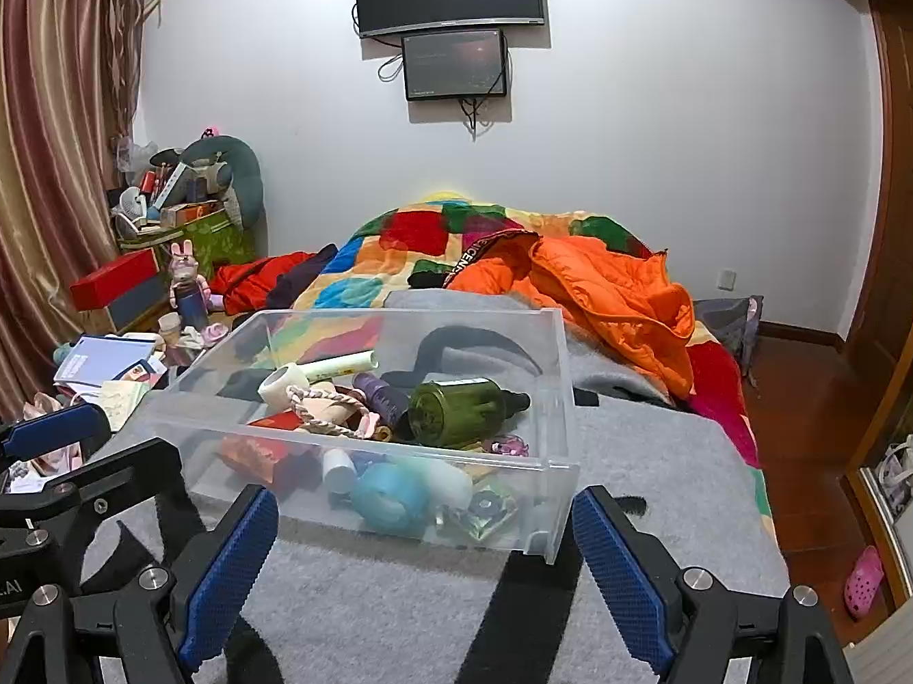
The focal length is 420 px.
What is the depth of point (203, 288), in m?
1.188
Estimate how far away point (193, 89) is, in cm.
151.7
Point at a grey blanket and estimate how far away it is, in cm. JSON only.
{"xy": [403, 605], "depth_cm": 19.1}
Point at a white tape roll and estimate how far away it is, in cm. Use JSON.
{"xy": [284, 382], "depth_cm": 32.8}
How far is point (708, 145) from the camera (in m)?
1.250
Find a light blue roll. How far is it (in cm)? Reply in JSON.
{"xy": [393, 488], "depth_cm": 20.1}
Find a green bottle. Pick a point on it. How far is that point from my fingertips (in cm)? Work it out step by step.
Where the fingertips would meet: pixel (425, 497), depth ≈ 12.9 cm
Green bottle: pixel (451, 413), depth ≈ 24.9 cm
Ahead = object depth - fingertip depth = 24.9 - 12.9 = 12.0 cm
Right of the fingertips ≈ 1.7 cm
Down from the fingertips ≈ -1.7 cm
Straight-line distance = √(ahead² + right² + down²) = √(12.0² + 1.7² + (-1.7)²) = 12.2 cm
